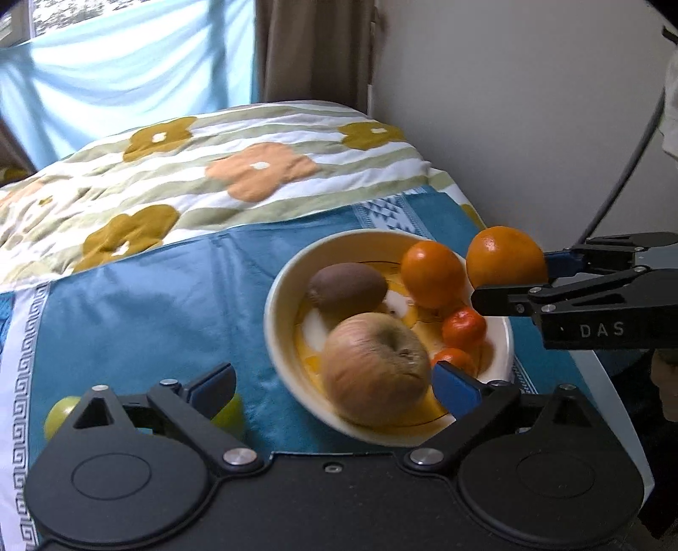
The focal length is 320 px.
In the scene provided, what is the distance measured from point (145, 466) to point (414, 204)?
39.5cm

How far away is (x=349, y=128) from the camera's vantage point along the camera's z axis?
967mm

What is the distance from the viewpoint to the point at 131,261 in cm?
30.1

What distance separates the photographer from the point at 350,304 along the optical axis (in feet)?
0.817

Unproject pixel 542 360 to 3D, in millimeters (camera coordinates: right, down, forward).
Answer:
(202, 64, 253)

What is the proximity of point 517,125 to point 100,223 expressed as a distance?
114.0 cm

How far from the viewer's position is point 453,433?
0.070m

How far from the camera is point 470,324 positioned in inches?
9.25

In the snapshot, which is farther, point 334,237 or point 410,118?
point 410,118

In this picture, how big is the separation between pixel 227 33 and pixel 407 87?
0.854 m

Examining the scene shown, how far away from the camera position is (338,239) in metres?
0.291

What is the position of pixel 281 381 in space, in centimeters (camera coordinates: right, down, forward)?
(-4.0, 6.6, 23.1)

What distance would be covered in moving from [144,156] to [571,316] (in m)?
1.111

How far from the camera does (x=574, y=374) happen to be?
0.775 ft

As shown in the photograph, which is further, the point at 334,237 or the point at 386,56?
the point at 386,56

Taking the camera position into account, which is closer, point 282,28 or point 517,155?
point 517,155

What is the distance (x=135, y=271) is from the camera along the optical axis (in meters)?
0.292

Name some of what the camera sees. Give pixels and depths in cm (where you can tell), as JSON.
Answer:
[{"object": "green fruit", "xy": [59, 414]}, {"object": "bowl", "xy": [276, 296], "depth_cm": 24.3}, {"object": "blue cloth", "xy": [141, 305], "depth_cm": 26.7}, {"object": "apple", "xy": [374, 369], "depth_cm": 16.8}, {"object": "orange fruit", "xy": [432, 274], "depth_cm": 25.2}, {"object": "kiwi", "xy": [347, 285], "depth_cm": 25.0}]
